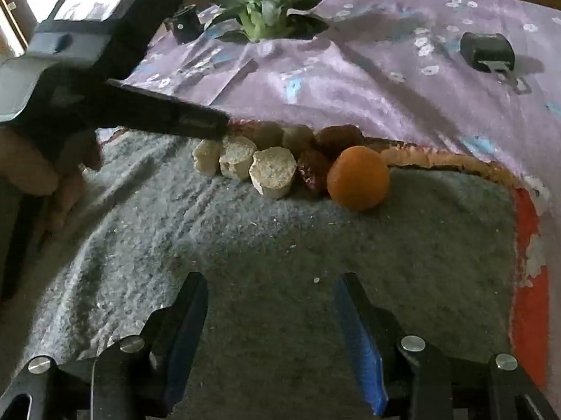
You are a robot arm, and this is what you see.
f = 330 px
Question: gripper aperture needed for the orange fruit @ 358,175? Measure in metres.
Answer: 0.032 m

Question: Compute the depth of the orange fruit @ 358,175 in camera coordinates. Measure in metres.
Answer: 0.159 m

